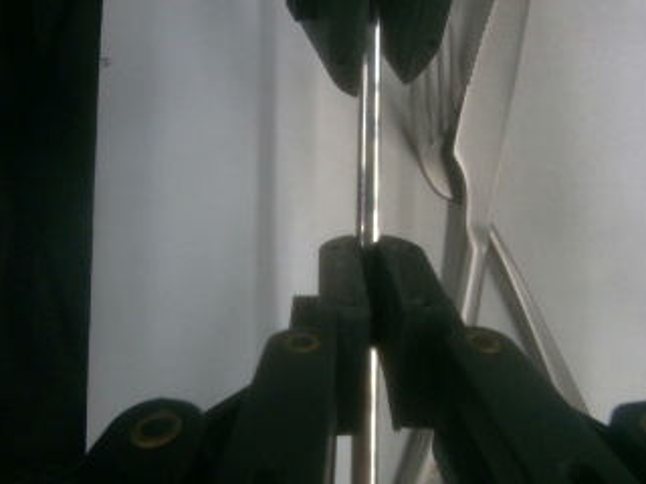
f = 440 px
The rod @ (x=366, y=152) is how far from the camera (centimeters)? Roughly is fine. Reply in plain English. The distance from the camera to the rod @ (x=366, y=152) is 10 cm.
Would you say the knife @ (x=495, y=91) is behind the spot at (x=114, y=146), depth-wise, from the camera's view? yes
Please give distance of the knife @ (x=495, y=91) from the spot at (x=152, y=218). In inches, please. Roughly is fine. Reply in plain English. Taking depth into account, the knife @ (x=495, y=91) and the spot at (x=152, y=218) are 6 in apart.
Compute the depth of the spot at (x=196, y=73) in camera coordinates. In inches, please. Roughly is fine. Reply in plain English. Relative to the camera, the spot at (x=196, y=73) sits at a depth of 6 in.
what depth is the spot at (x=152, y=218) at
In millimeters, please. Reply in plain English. From where the picture was taken, the spot at (x=152, y=218) is about 151 mm away.
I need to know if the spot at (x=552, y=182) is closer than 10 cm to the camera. no
